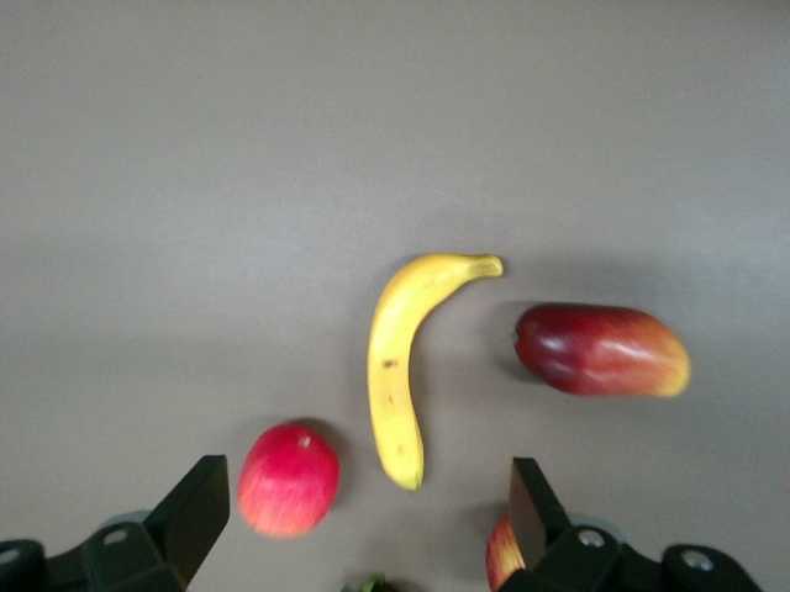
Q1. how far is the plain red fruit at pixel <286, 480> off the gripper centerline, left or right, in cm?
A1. left: 7.0 centimeters

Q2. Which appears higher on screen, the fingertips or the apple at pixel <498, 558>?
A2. the fingertips

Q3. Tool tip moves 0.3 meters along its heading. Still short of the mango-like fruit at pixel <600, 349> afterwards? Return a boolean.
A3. false

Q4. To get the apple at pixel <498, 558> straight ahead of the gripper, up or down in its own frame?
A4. down

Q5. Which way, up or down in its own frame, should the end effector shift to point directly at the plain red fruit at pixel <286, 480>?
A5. down

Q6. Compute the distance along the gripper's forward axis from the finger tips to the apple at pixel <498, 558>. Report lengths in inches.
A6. 6.8 inches

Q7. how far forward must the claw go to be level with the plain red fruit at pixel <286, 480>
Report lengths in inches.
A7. 6.6 inches

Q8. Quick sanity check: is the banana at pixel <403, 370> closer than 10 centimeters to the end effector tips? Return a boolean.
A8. false

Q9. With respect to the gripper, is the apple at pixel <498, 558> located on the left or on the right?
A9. right

